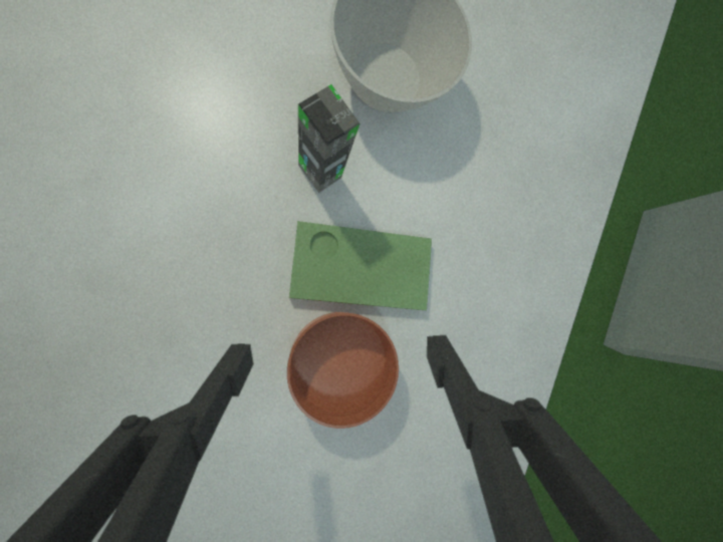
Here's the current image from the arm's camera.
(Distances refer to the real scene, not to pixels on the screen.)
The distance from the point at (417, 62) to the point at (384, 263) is 164 mm.
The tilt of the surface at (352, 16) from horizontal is 67°.
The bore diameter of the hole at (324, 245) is 20 mm.
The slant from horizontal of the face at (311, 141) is 90°.
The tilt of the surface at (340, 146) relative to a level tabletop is 90°.
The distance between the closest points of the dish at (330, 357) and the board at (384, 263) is 7 mm.
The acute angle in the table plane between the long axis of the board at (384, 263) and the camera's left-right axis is 5°.
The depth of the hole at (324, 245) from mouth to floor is 4 mm.
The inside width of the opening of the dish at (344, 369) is 69 mm.
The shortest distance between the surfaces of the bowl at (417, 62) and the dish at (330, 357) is 139 mm.
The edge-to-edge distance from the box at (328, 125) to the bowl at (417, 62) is 31 mm.
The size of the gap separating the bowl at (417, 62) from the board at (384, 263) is 85 mm.
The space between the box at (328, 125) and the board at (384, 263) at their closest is 25 mm.
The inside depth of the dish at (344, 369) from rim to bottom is 29 mm.
